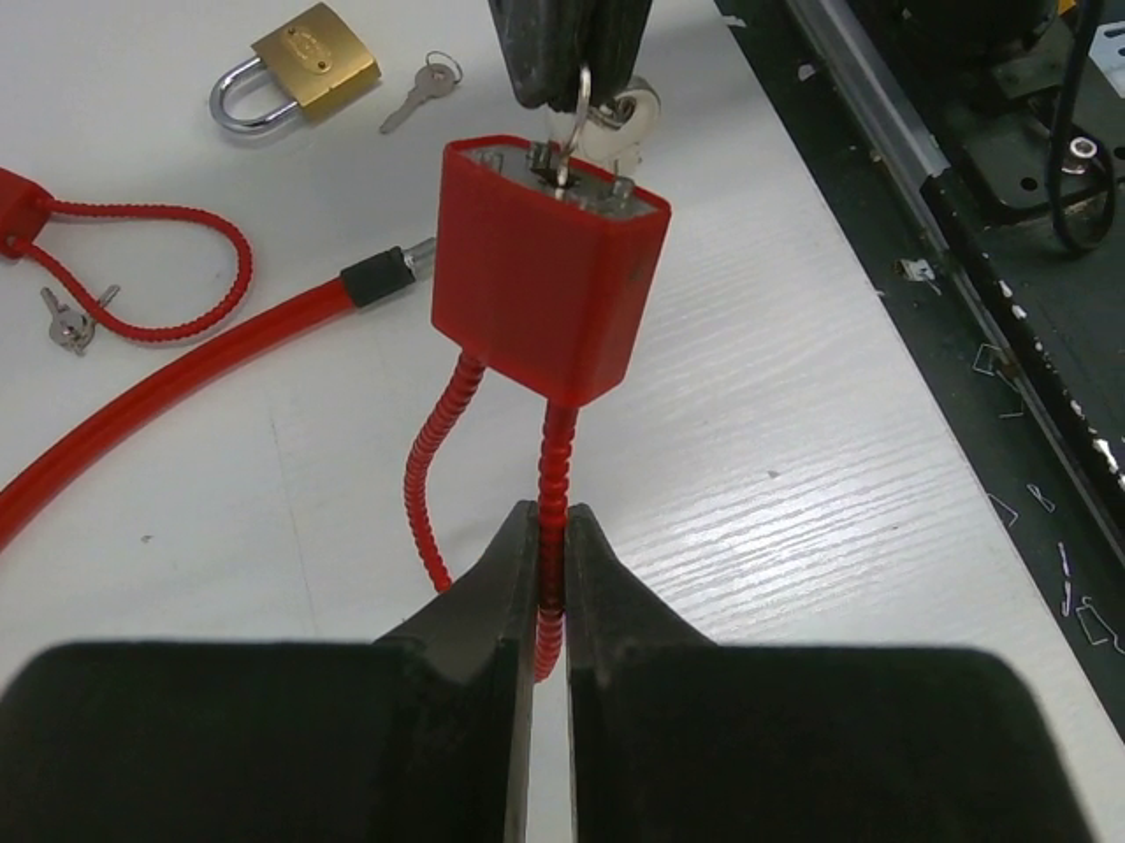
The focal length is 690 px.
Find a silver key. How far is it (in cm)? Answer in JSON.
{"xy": [435, 79], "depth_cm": 30.9}
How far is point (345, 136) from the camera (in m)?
0.304
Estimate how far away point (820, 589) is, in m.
0.233
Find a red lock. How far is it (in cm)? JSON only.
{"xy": [545, 271], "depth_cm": 9.3}
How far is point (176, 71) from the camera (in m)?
0.322
